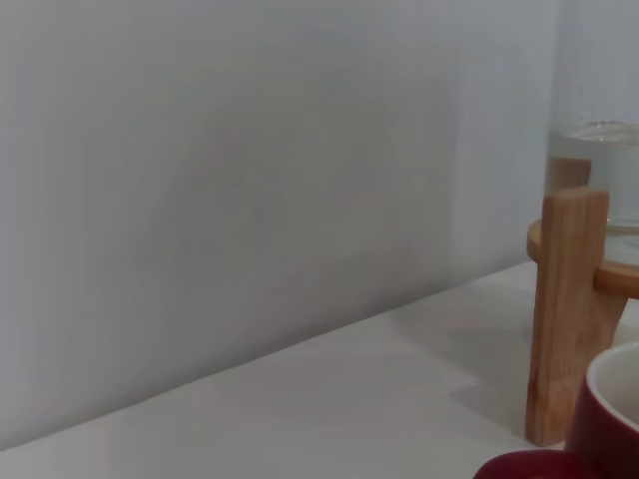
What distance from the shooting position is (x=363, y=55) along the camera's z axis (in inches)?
17.35

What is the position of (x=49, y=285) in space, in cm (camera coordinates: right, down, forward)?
(-14.7, 2.5, 34.3)

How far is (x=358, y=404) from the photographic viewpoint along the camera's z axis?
38.4cm

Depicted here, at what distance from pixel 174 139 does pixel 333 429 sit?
0.646ft

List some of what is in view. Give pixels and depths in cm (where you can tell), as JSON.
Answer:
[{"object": "red cup", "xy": [609, 430]}, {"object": "wooden stand", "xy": [564, 310], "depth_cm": 31.9}]

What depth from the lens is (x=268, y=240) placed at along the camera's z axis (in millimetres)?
432

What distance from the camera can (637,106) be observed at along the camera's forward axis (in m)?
0.551

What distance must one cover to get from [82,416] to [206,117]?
200mm

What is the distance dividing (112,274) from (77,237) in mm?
32

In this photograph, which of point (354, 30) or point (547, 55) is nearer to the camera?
point (354, 30)

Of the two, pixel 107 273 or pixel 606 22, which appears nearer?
pixel 107 273

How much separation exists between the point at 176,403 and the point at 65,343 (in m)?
0.079

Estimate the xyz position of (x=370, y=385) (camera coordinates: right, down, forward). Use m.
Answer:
(0.039, 0.096, 0.407)

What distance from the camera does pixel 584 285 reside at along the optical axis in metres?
0.320

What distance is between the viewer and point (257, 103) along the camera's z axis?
0.394 metres

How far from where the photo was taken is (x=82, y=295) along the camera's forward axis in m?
0.356

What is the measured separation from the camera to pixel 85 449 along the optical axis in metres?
0.347

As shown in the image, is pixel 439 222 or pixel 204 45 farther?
pixel 439 222
